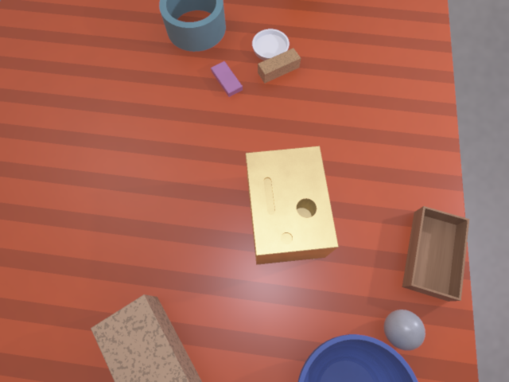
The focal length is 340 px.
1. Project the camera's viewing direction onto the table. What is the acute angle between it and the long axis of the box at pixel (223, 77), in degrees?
31
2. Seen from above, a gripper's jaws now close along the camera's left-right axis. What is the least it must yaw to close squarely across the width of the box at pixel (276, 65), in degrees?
62
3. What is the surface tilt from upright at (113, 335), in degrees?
90
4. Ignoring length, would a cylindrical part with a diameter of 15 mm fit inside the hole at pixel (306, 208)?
Yes
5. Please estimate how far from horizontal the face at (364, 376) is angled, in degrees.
1
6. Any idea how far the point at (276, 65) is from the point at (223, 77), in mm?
81
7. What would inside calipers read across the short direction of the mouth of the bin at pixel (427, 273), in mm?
52
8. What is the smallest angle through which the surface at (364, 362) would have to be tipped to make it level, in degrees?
38
